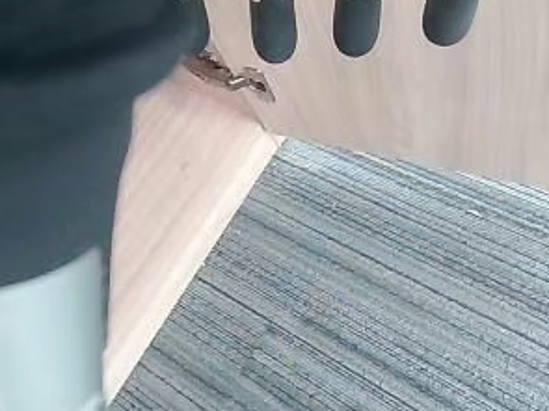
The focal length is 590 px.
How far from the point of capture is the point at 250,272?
0.635m

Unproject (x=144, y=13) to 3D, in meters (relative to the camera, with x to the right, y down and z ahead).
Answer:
(-0.013, -0.019, 0.057)

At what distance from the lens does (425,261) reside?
627mm

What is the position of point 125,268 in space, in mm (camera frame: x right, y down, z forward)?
(-160, 68, 621)

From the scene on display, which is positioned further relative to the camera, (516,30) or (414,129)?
(414,129)

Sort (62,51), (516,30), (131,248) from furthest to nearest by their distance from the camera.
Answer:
(131,248) → (516,30) → (62,51)

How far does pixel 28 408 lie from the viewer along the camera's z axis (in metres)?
0.067

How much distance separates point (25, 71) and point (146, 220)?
60.3 cm

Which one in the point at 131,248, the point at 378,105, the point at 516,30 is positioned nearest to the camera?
the point at 516,30

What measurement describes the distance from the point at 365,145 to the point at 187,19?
0.564 metres

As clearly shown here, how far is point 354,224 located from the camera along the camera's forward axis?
0.651 metres

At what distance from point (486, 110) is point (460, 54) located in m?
0.074

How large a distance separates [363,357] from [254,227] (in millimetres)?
181

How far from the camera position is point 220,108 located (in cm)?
69.5

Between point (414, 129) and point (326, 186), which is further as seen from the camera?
point (326, 186)

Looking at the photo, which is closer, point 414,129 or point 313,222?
point 414,129

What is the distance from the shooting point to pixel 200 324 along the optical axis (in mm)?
616

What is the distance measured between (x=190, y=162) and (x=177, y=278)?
5.26 inches

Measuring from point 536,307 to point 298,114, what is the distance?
30.4 cm

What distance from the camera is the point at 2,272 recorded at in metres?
0.059

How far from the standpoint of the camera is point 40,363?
2.60 inches

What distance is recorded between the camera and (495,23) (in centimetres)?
36.1

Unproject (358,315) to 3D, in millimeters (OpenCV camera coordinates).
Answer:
(85, 113, 608)
